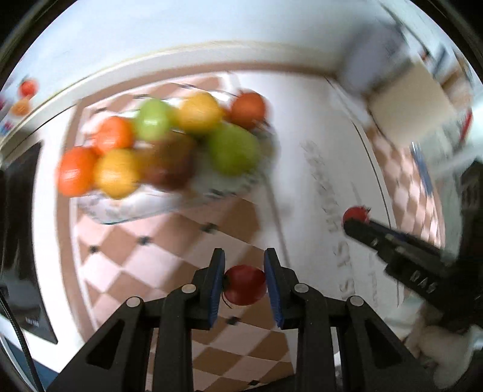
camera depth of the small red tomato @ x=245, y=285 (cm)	10.2
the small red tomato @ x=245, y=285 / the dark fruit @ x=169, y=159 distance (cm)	14.5
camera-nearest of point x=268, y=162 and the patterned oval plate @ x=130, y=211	patterned oval plate @ x=130, y=211
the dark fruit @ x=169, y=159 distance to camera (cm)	17.9
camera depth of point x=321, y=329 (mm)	47
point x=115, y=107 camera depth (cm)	24.6
